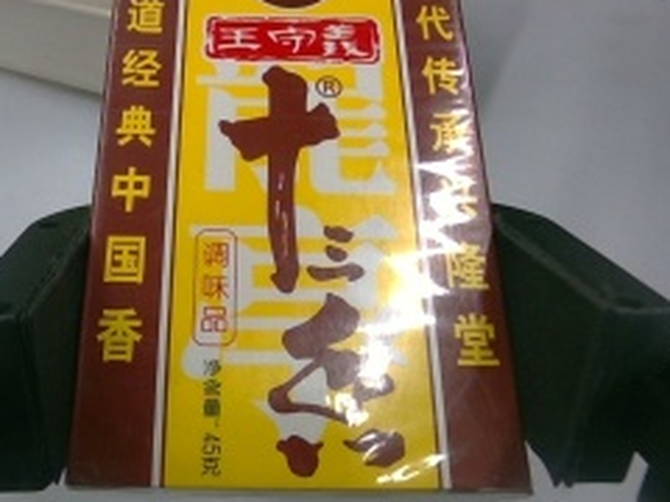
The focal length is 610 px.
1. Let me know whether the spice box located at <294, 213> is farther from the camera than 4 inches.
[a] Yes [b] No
b
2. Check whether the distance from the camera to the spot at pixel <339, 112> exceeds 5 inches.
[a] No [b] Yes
a
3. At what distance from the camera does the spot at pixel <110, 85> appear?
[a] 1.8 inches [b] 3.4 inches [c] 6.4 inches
b
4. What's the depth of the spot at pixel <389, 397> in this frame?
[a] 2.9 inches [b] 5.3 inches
a
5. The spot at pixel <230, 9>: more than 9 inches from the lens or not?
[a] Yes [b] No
b
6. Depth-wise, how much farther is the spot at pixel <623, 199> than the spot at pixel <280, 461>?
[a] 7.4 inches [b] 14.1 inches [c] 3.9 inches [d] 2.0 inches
a
